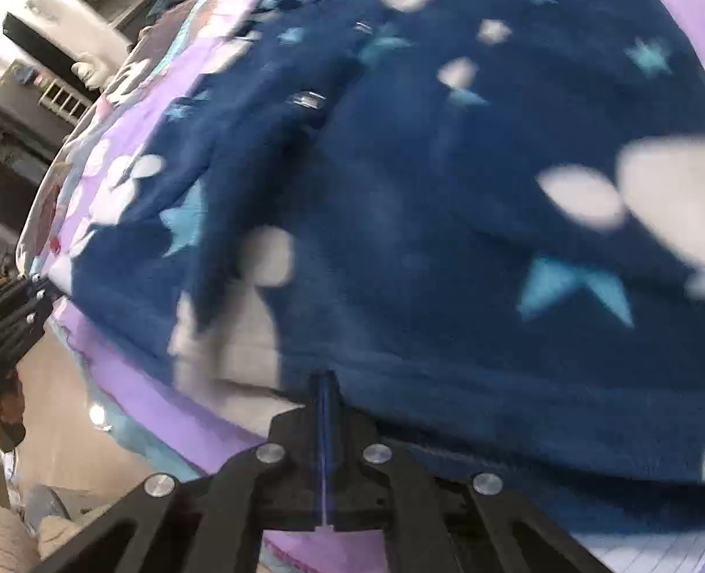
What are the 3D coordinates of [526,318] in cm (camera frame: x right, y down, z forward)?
(5.2, 0.9, 9.5)

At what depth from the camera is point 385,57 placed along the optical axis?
0.555 ft

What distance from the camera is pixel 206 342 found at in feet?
0.454

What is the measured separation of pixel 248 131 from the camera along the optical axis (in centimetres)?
16.2

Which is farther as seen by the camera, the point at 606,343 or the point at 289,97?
the point at 289,97

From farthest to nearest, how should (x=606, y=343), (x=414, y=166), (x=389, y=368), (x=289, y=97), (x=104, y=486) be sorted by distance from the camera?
(x=104, y=486) → (x=289, y=97) → (x=414, y=166) → (x=389, y=368) → (x=606, y=343)

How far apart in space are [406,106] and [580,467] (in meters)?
0.154

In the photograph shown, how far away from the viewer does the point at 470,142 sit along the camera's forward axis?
0.121 metres

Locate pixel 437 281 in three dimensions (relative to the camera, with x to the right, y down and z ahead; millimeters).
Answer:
(27, -2, 111)

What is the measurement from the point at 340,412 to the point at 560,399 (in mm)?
64

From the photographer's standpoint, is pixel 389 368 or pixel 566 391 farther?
pixel 389 368

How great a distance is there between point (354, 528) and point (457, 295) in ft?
0.239

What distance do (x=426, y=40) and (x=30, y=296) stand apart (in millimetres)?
353

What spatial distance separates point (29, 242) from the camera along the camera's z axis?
597mm

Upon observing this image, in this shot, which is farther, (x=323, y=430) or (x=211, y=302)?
(x=211, y=302)

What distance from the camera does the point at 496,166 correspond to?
4.41 inches

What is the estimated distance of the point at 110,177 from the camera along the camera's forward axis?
16.65 inches

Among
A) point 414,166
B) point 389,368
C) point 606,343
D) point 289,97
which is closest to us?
point 606,343

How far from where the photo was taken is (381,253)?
0.123 metres

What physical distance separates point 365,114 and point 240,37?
0.273 metres

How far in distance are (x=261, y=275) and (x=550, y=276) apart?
109mm

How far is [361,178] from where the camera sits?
5.49 inches

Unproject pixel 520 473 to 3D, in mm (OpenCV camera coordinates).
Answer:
(51, 55, 86)
